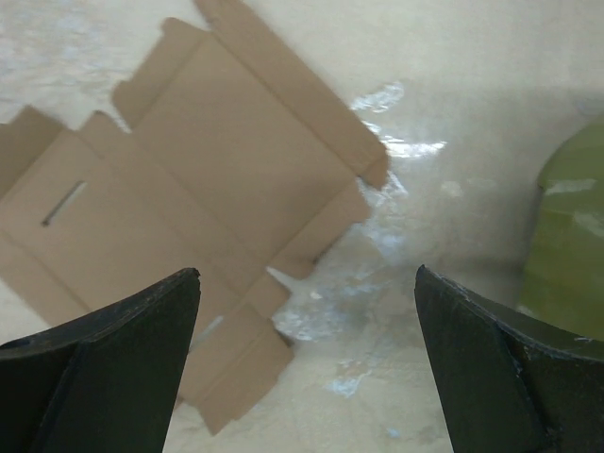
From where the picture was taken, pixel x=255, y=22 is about 0.221 meters away.
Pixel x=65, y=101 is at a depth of 0.235 meters.
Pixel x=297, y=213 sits 0.235 meters from the camera.
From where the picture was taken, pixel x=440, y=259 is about 0.234 meters away.
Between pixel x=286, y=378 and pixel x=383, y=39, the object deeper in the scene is pixel x=286, y=378.
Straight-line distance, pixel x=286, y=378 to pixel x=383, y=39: 0.224 meters.
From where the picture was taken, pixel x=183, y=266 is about 0.245 meters away.
